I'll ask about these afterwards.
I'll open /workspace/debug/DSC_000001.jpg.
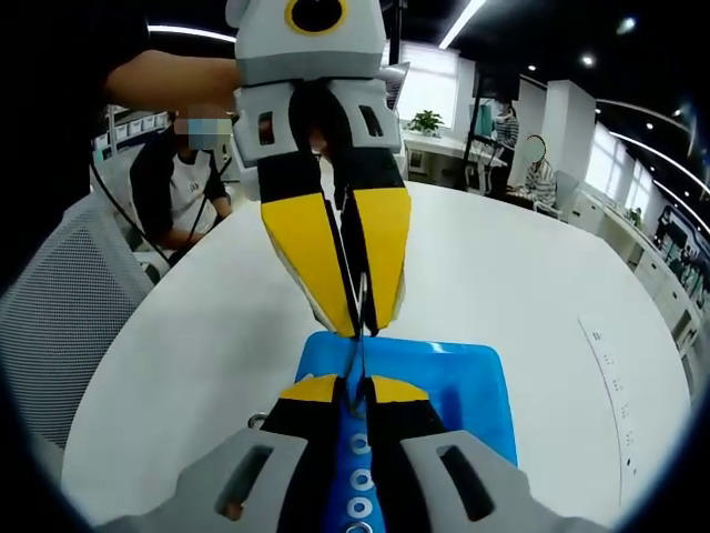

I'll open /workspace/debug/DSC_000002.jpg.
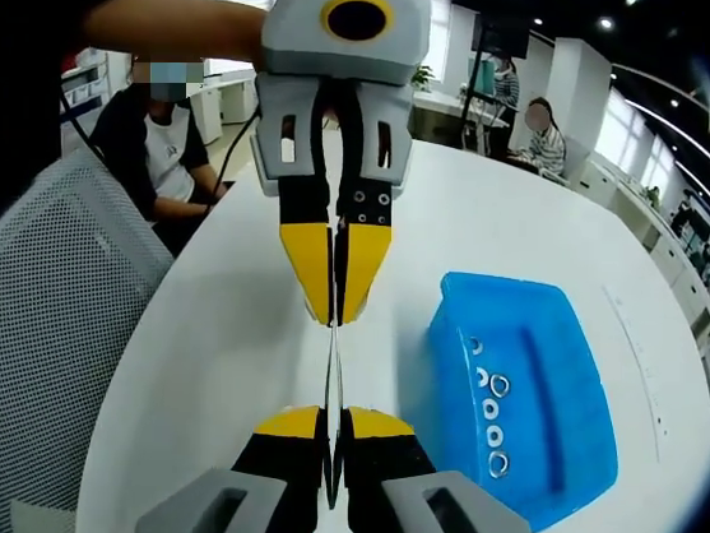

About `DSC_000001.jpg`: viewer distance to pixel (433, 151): 175 centimetres.
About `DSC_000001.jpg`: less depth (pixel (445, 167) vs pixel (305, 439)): Pixel (305, 439).
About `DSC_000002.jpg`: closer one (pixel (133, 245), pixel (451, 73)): Pixel (133, 245).
